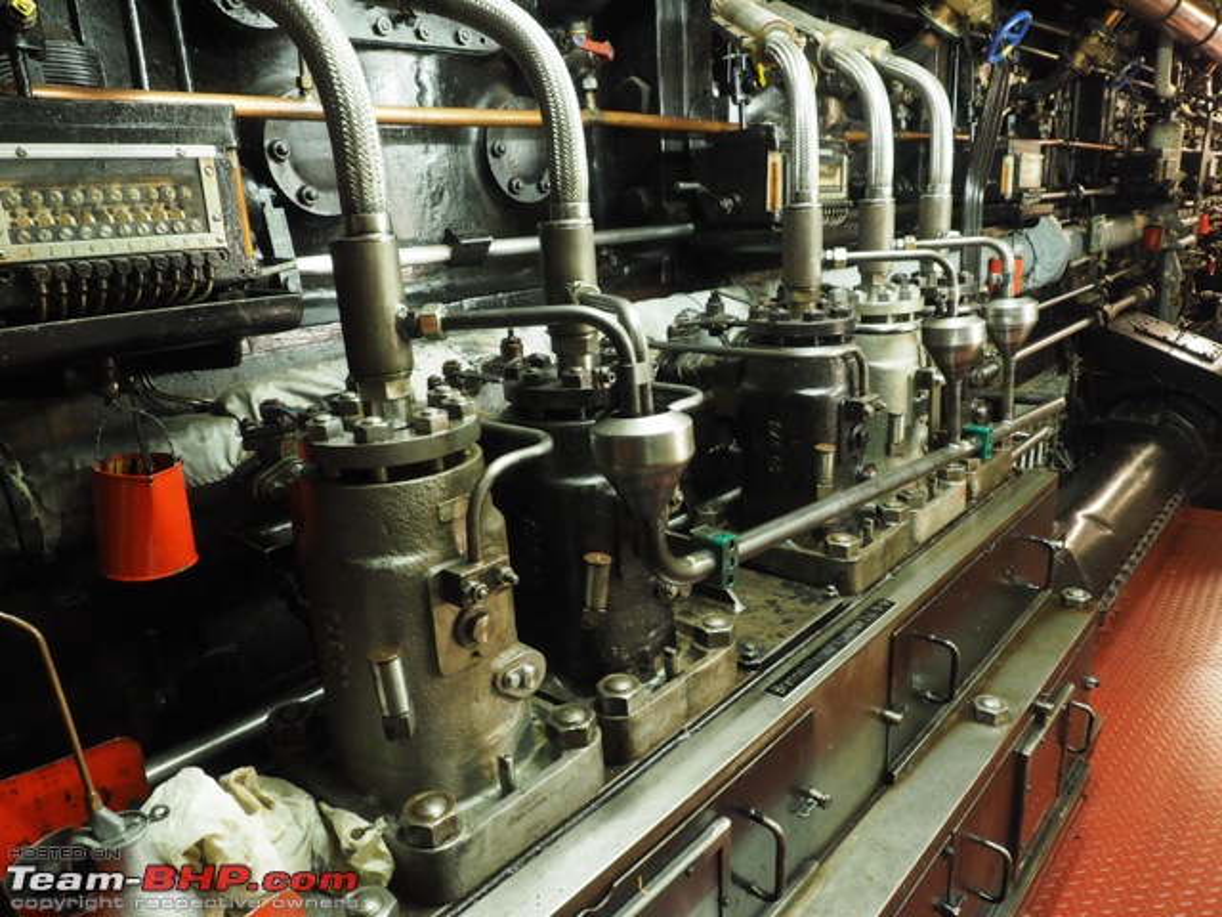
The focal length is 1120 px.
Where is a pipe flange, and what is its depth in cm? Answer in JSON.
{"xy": [396, 444], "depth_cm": 116.0}
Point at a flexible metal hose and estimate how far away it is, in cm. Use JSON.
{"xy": [938, 140], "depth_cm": 233.5}
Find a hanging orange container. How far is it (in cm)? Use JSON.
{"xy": [142, 514], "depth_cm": 132.3}
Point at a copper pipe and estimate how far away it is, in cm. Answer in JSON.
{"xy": [384, 109], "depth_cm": 182.2}
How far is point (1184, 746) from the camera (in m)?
2.752
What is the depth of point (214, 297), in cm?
129.2
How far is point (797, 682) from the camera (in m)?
1.543
